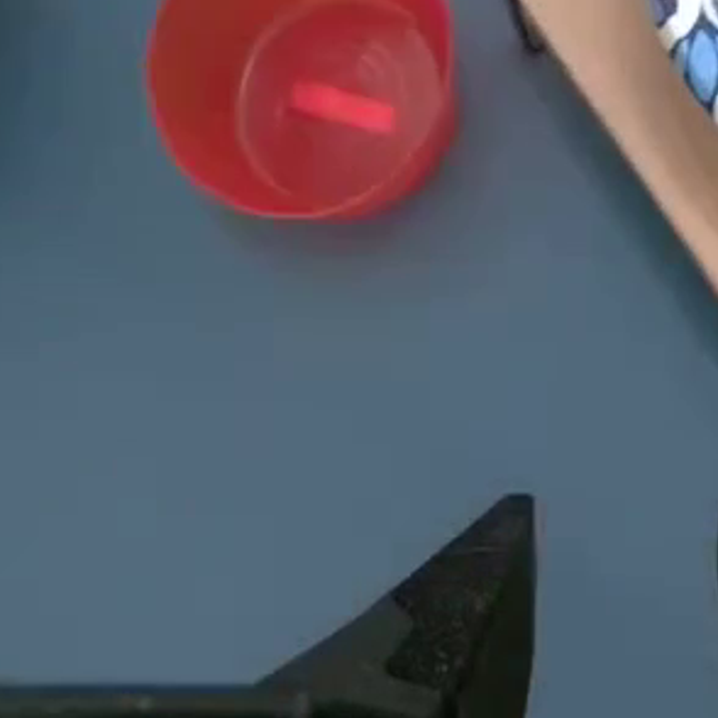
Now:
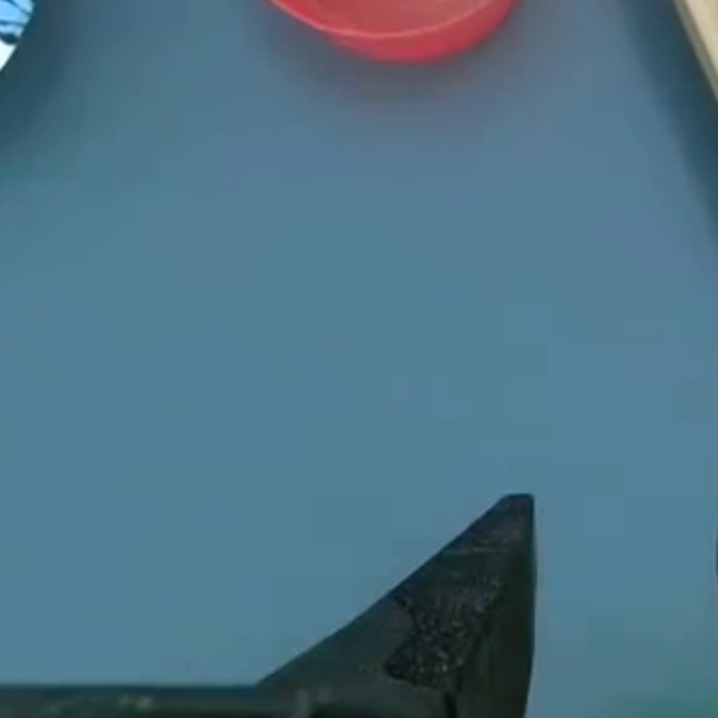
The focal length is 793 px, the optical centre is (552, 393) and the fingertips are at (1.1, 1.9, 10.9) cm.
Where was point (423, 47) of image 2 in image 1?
[370, 205]
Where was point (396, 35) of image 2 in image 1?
[336, 205]
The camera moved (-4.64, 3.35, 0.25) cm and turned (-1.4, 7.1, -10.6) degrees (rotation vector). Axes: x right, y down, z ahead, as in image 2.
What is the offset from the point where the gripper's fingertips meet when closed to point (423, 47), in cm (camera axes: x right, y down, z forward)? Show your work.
Match in image 1: (370, 205)
Lens distortion: small
Corrected for the turn = (370, 205) rotated by (1.4, -7.1, 10.6) degrees = (304, 137)
Shift in x = 304 − 423 = -119 px
Pixels from centre = 304 − 552 = -248 px
Depth = (focal length × move right − pixels from centre × move ahead) ÷ shift = (793 × (-4.64) − (-248) × 0.25) ÷ (-119) = (-3679.52 − (-62)) ÷ (-119) = -3617.52 ÷ (-119) = 30.4 cm
Right of the camera = (x − centre x) × depth ÷ focal length = (423 − 552) × 30.4 ÷ 793 = -4.9 cm
Down from the camera = (y − centre y) × depth ÷ focal length = (47 − 393) × 30.4 ÷ 793 = -13.3 cm
Offset = (right, down, depth) − fingertips = (-4.9, -13.3, 30.4) − (1.1, 1.9, 10.9) = (-6.0, -15.2, 19.5) cm
Would closing now pinch that exact spot? no
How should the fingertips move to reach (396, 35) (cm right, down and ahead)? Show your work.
Match in image 1: (336, 205)
Lens distortion: small
Corrected for the turn = (336, 205) rotated by (1.4, -7.1, 10.6) degrees = (268, 129)
Shift in x = 268 − 396 = -128 px
Pixels from centre = 268 − 552 = -284 px
Depth = (focal length × move right − pixels from centre × move ahead) ÷ shift = (793 × (-4.64) − (-284) × 0.25) ÷ (-128) = (-3679.52 − (-71)) ÷ (-128) = -3608.52 ÷ (-128) = 28.2 cm
Right of the camera = (x − centre x) × depth ÷ focal length = (396 − 552) × 28.2 ÷ 793 = -5.5 cm
Down from the camera = (y − centre y) × depth ÷ focal length = (35 − 393) × 28.2 ÷ 793 = -12.7 cm
Offset = (right, down, depth) − fingertips = (-5.5, -12.7, 28.2) − (1.1, 1.9, 10.9) = (-6.6, -14.6, 17.3) cm
Would closing now pinch that exact spot? no
